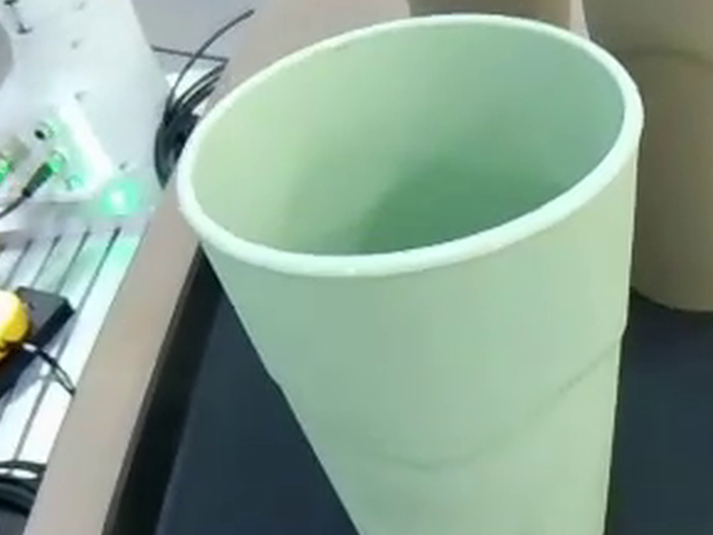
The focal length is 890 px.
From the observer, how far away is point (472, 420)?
0.513ft

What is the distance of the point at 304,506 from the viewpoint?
29.6cm

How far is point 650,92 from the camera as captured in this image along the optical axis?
0.27 metres

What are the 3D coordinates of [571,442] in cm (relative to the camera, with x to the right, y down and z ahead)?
(4.4, 3.6, 17.7)

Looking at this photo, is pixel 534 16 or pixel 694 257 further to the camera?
pixel 534 16

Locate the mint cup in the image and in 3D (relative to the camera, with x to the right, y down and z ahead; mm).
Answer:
(450, 341), at (15, 12, 141)

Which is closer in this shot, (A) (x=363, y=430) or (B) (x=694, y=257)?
(A) (x=363, y=430)

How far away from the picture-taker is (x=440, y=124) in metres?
0.21

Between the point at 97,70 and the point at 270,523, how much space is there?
1.712 ft

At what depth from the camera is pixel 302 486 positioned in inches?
11.96

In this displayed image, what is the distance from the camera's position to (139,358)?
376 mm

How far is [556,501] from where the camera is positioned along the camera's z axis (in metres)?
0.19

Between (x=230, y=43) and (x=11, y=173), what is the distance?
2117mm

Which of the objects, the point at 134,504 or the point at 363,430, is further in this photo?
the point at 134,504

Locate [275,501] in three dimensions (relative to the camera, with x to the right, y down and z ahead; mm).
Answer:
(-29, 80, 302)

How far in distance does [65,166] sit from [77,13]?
0.431 feet

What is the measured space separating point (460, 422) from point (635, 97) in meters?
0.07

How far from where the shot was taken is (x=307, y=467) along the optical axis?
0.31 metres
